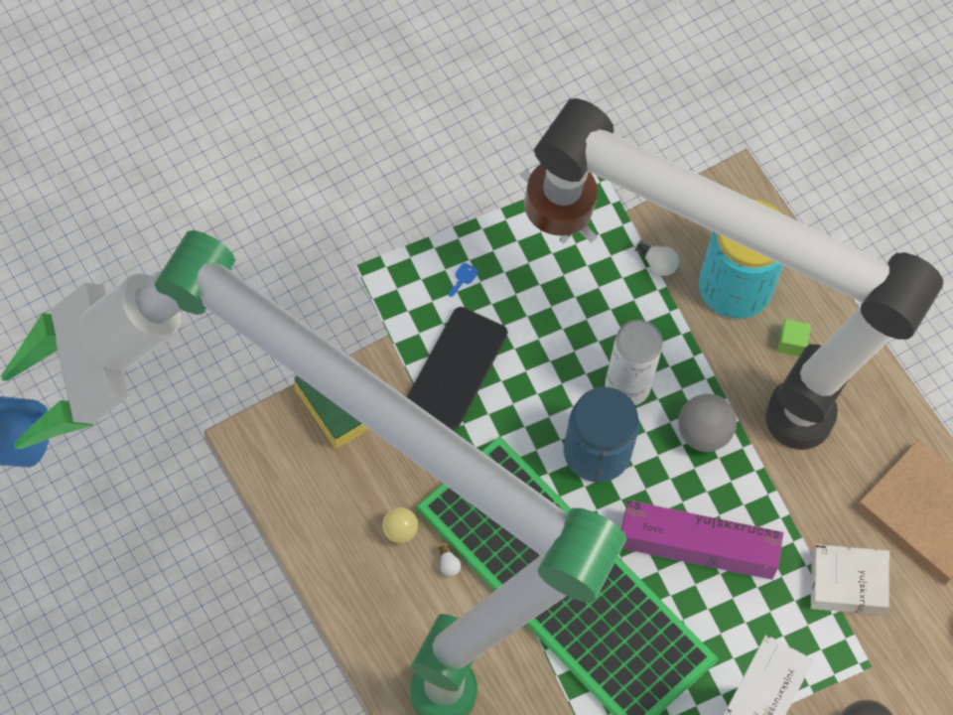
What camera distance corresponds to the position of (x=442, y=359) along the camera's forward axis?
9.386 feet

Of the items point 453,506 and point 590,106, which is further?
point 453,506

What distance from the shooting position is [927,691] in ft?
8.972

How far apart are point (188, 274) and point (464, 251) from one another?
0.636 metres

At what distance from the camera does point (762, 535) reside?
2.756 m

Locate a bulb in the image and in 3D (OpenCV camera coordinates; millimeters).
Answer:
(449, 561), at (-31, 229, 2747)

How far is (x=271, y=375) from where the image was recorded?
11.693 feet

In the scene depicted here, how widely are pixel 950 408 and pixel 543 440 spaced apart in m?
0.976

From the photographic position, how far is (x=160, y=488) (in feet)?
11.439

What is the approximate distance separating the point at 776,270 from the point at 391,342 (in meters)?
0.457

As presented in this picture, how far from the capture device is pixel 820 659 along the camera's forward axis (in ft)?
9.000

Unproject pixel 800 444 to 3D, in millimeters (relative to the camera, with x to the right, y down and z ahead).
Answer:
(374, 100, 2826)

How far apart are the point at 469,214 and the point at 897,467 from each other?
41.57 inches

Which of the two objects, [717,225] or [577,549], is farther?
[717,225]

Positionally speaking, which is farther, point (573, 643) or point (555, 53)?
point (555, 53)

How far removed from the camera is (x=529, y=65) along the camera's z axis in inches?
149.33

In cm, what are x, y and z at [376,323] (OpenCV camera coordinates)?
(-14.7, -5.0, 360.5)

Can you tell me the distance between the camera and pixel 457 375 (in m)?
2.854
